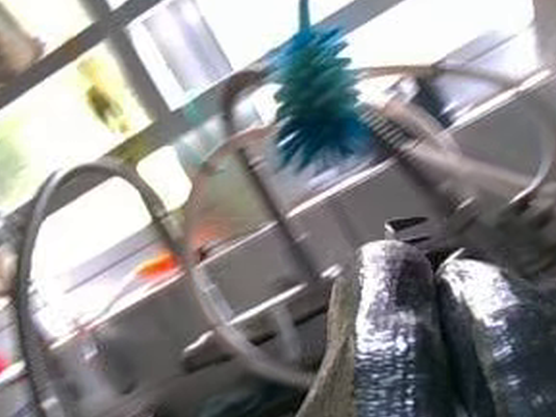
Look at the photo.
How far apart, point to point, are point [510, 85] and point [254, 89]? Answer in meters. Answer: Somewhere around 0.216 m.
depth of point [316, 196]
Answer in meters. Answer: Roughly 0.640 m from the viewpoint.
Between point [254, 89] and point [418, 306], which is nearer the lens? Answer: point [418, 306]
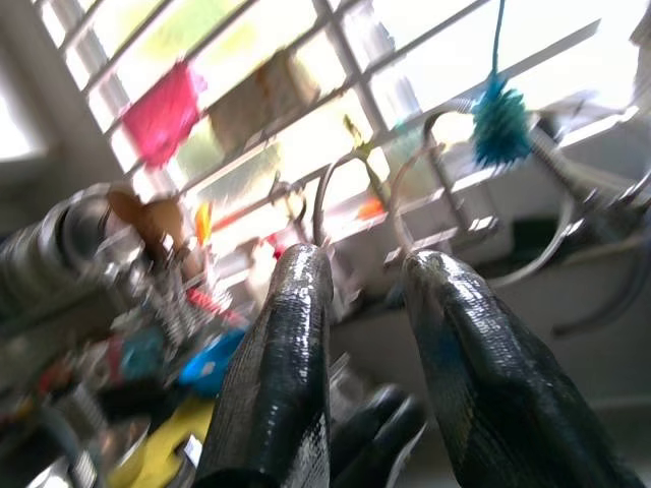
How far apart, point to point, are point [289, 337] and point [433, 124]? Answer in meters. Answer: Somewhere around 0.558 m.
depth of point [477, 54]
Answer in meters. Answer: Roughly 0.623 m from the viewpoint.
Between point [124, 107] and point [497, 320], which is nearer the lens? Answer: point [497, 320]
